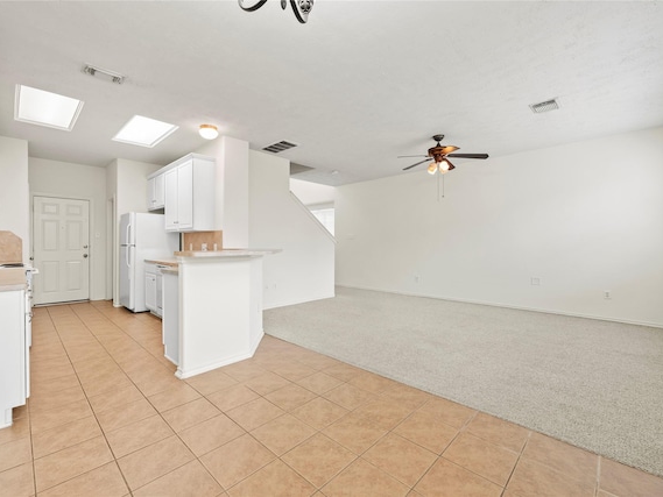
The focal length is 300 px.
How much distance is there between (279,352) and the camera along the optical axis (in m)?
3.26

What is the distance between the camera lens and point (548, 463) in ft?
5.46

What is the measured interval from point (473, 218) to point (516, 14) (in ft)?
14.2

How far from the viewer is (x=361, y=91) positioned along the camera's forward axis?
323 centimetres

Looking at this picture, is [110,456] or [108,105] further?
[108,105]

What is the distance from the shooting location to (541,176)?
530cm

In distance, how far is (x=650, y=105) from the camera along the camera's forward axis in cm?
364

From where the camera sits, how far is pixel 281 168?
5.68m

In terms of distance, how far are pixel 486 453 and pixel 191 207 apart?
4431 mm

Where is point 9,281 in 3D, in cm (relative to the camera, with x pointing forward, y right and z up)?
(199, -217, -22)

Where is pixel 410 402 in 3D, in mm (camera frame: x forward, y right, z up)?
(2277, 582, -1139)

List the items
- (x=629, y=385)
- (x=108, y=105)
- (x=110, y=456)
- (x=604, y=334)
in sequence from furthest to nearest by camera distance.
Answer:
(x=604, y=334)
(x=108, y=105)
(x=629, y=385)
(x=110, y=456)

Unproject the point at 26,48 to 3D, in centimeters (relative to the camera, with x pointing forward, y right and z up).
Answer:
(240, -248, 162)

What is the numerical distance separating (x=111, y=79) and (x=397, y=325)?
438cm

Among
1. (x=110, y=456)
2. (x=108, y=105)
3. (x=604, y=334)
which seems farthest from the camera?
(x=604, y=334)

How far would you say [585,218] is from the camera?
4.92 meters

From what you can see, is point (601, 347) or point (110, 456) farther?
point (601, 347)

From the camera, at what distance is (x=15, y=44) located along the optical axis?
7.72 feet

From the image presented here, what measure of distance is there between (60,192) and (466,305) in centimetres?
790

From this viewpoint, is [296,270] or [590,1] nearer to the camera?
[590,1]

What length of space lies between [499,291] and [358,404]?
461 centimetres

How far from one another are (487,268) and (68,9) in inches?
255

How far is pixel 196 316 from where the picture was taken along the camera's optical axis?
8.77ft
